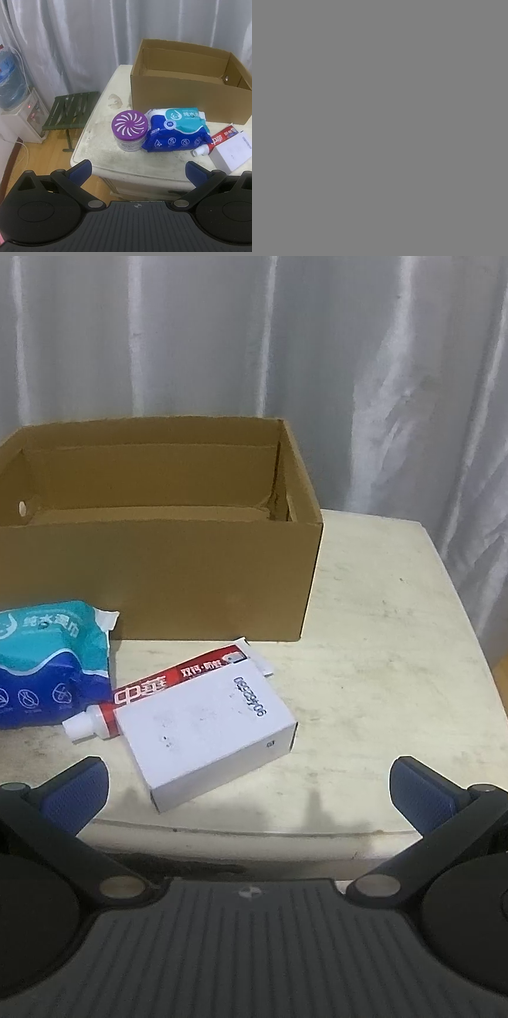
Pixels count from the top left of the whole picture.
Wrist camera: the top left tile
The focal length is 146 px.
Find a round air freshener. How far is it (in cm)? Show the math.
Location: (129, 132)
Opposite edges: (125, 110), (138, 150)
Apparent size = √((138 − 125)² + (150 − 110)²) = 42 px
Physical size ≈ 7.3 cm
Distance from the camera = focal length × physical size / apparent size = 146 × 7.3 / 42 = 25.4 cm
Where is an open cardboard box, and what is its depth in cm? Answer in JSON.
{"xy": [192, 83], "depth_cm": 24.5}
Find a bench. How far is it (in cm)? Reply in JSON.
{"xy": [99, 123], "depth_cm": 30.7}
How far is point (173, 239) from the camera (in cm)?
4.0
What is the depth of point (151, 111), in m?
0.265
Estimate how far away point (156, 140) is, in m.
0.240
